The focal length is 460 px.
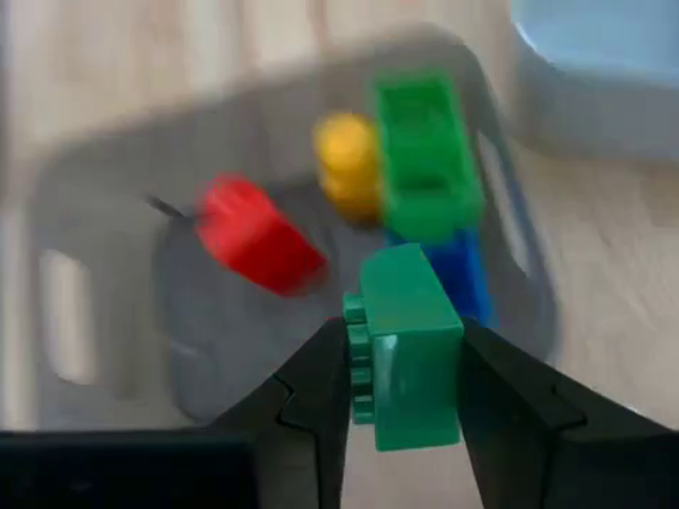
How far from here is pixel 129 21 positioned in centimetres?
31.0

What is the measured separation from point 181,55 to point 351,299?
255 millimetres

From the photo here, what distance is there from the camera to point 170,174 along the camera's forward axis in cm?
28.0

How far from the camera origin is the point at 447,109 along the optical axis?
172 mm

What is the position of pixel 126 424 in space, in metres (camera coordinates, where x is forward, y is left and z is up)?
(0.254, 0.117, -0.094)

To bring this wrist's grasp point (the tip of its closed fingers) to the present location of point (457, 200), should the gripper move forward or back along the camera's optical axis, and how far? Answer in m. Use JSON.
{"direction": "forward", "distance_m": 0.047}

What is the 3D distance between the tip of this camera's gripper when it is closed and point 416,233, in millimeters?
60

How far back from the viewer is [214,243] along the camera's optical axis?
7.45 inches

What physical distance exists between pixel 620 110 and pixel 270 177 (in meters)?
0.175

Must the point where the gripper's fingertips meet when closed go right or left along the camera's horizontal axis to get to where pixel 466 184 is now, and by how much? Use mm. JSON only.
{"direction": "right", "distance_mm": 30}

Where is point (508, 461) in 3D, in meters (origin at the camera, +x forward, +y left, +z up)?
(0.070, -0.026, -0.032)

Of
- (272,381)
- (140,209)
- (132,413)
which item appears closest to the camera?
(272,381)

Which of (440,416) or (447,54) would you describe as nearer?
(440,416)

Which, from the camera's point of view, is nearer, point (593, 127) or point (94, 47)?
point (593, 127)

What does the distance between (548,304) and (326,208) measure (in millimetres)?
126

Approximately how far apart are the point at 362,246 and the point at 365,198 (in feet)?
0.135

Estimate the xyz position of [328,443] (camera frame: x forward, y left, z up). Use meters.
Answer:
(0.068, 0.002, -0.028)

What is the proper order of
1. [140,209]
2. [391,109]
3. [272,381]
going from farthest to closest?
[140,209] > [391,109] > [272,381]

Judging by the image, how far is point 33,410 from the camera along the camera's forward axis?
26.7cm

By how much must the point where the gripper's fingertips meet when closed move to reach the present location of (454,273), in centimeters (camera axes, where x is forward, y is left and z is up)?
(6.0, -2.9, 1.2)

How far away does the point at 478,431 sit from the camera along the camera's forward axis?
0.270ft

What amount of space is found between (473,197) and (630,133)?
9.1 cm

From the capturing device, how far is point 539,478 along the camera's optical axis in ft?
0.200

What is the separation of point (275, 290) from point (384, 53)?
0.152 meters

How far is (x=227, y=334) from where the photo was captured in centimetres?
25.2

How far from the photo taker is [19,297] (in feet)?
0.932

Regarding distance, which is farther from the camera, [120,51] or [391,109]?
[120,51]
